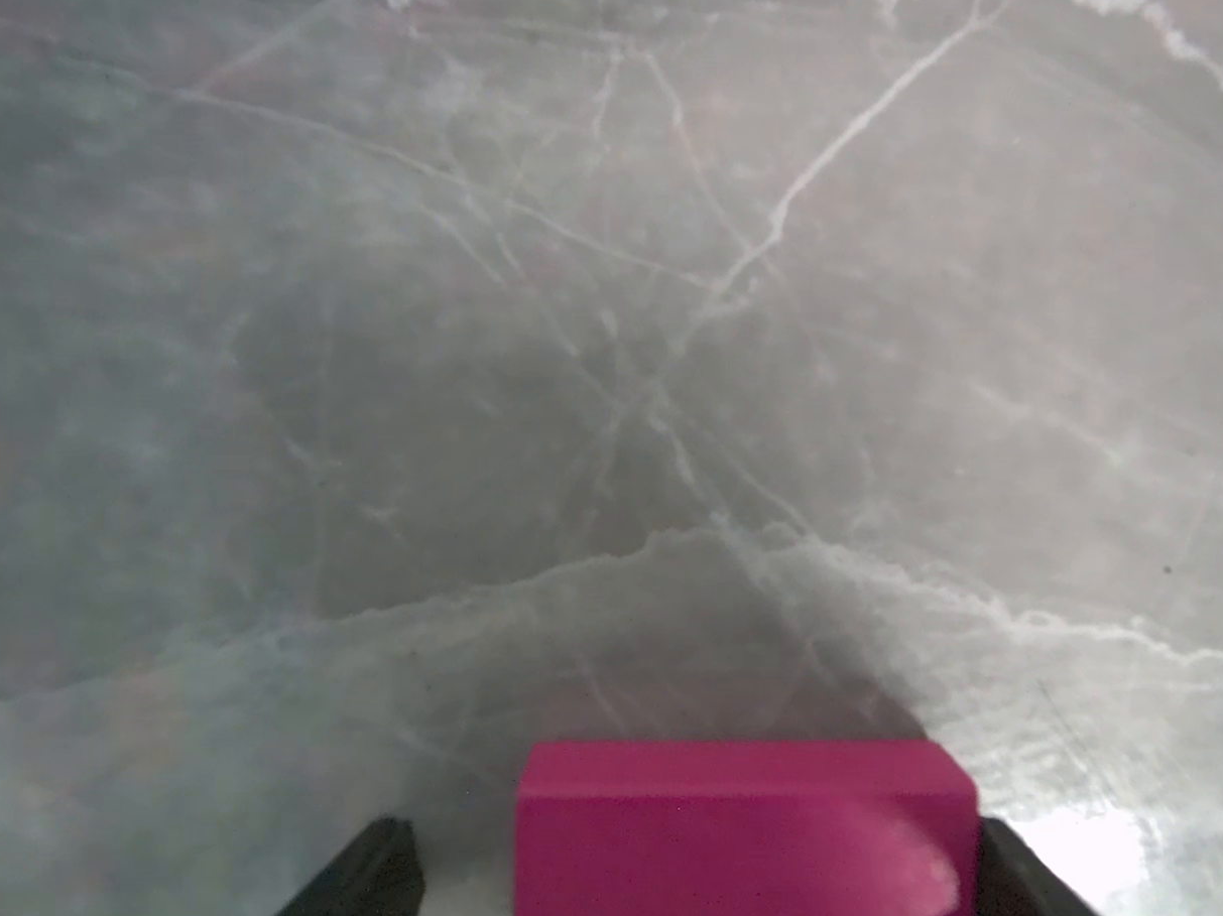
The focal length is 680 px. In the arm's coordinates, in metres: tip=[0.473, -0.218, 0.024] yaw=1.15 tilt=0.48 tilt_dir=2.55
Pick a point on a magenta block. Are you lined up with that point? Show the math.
Magenta block: at (738, 876)
Where the gripper would land: (709, 850)
Gap right in the image ≈ 0.002 m
Gap up in the image ≈ 0.004 m
Image right, in the arm's axes = (cos(yaw), sin(yaw)) = (cos(1.15), sin(1.15)) = (0.408, 0.913)
Image up, in the arm's axes = (-sin(yaw), cos(yaw)) = (-0.913, 0.408)
Move = gap right × image right + gap up × image up = 0.002 × (0.408, 0.913) + 0.004 × (-0.913, 0.408) = (-0.003, 0.003) m
Goal = tip + move = (0.473, -0.218) + (-0.003, 0.003) = (0.470, -0.215) m
Distance to move = √((-0.003)² + 0.003²) = 0.004 m
Lined up (within 0.02 m)? 0.004 < 0.02, so yes
